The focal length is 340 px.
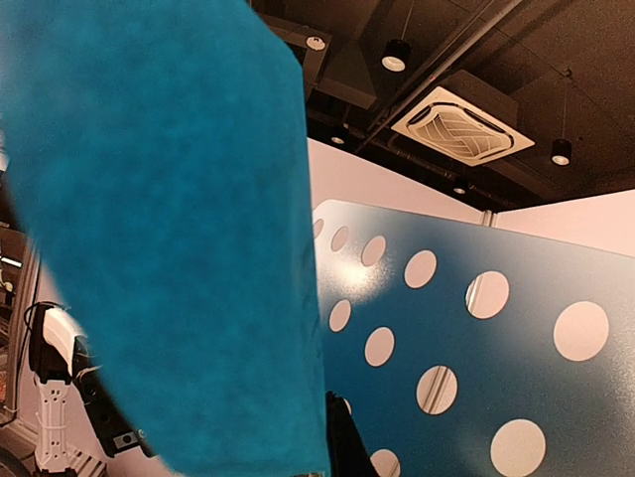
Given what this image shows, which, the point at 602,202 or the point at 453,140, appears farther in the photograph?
the point at 453,140

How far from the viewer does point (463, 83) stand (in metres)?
2.502

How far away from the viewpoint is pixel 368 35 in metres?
2.521

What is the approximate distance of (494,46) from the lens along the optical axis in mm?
2280

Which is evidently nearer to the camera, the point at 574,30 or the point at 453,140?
the point at 574,30

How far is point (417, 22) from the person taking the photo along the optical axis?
2.250 m

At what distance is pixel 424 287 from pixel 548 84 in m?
3.393

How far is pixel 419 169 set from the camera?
3.872m

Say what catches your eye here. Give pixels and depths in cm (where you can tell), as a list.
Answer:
- blue music sheet (169, 247)
- stand (476, 328): 12.8 cm

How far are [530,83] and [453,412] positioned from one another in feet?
11.187

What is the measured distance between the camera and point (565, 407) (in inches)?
3.14

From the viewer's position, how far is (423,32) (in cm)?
232.2

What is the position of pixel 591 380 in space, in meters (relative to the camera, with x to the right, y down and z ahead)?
(0.087, 0.046, 0.076)

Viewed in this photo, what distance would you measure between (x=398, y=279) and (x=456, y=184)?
4348 millimetres

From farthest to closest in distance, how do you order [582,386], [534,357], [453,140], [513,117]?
[453,140]
[513,117]
[534,357]
[582,386]

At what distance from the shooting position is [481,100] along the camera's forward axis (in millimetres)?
2536

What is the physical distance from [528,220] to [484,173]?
12.260 feet

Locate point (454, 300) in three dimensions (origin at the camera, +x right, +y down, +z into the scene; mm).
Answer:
(62, 29, 145)
